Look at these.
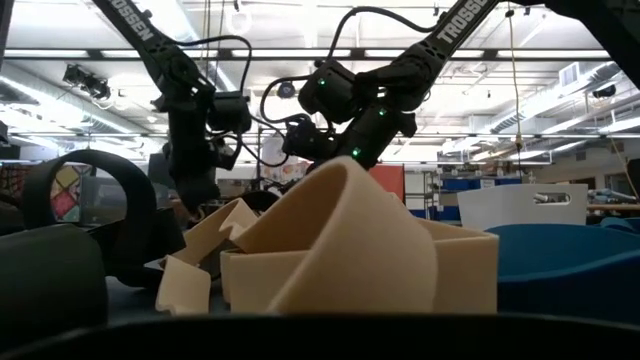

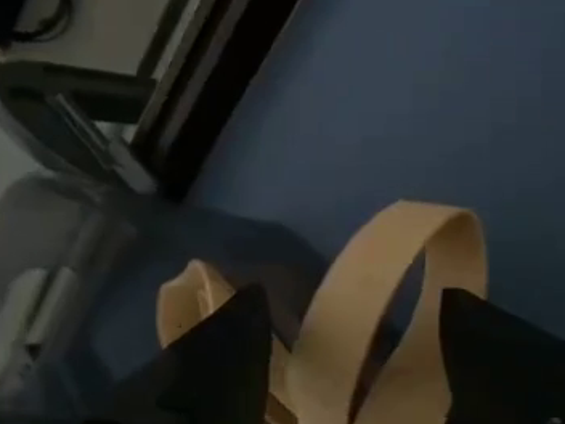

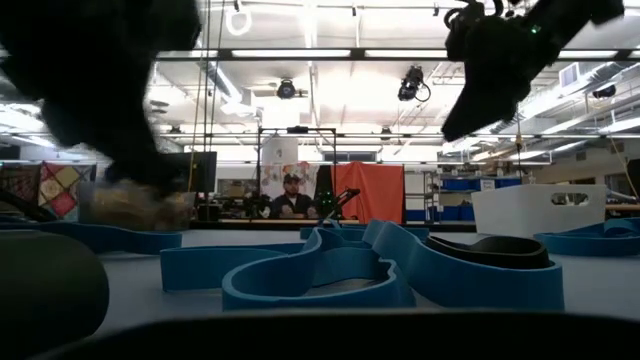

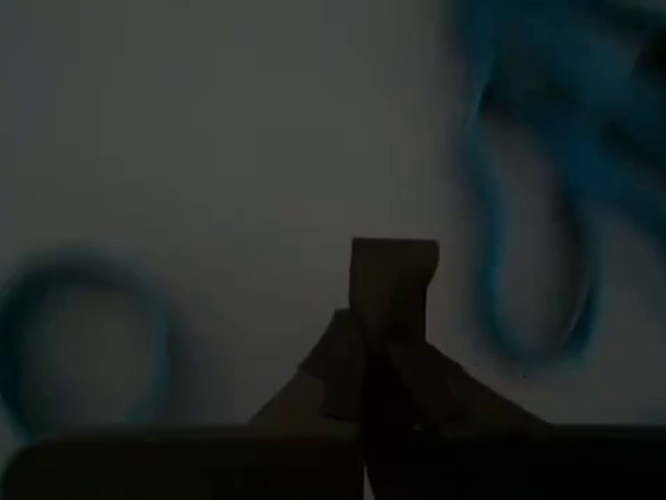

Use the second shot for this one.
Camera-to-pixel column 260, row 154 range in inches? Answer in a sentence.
I'd estimate 7.4 inches.
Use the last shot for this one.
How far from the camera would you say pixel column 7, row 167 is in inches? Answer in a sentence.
That's 5.8 inches.
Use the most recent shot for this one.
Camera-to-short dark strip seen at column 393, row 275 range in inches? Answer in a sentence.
The camera is 3.8 inches from the short dark strip seen at column 393, row 275.
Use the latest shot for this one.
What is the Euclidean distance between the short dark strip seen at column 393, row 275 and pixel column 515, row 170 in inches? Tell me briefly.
About 3.9 inches.
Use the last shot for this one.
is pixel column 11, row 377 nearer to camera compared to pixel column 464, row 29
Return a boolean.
True
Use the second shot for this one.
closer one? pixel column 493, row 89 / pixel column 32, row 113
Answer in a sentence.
Pixel column 493, row 89 is closest.
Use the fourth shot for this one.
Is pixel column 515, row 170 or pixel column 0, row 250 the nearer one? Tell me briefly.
Pixel column 0, row 250, it seems.
